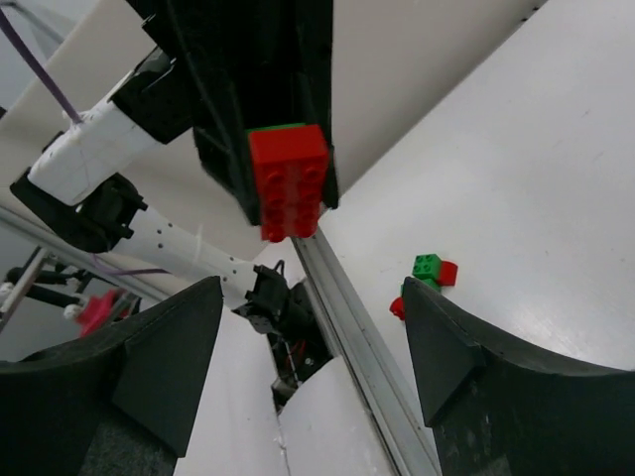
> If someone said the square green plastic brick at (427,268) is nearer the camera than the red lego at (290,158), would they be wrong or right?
wrong
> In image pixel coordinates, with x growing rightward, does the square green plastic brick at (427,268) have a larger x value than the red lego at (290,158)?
yes
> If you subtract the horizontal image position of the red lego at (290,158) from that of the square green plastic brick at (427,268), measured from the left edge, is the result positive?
yes
